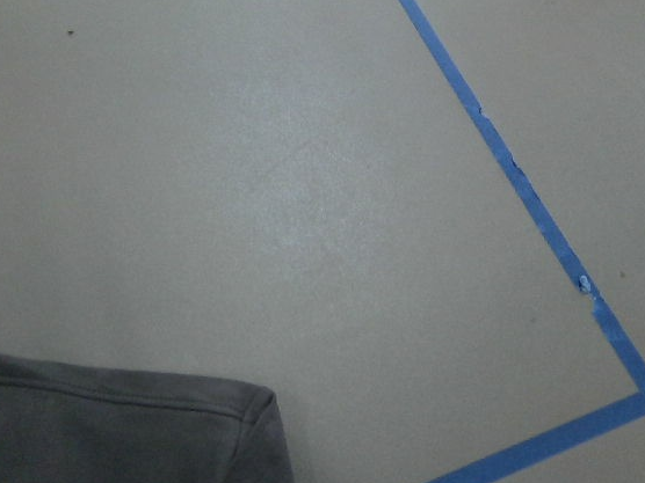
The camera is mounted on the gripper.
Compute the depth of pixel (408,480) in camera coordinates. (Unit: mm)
227 mm
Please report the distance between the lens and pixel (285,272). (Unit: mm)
271 mm
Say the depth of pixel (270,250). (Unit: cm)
27.6 cm
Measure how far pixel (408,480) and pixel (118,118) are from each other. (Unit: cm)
24.9 cm
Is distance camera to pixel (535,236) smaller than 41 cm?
yes
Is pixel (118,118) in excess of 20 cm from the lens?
yes
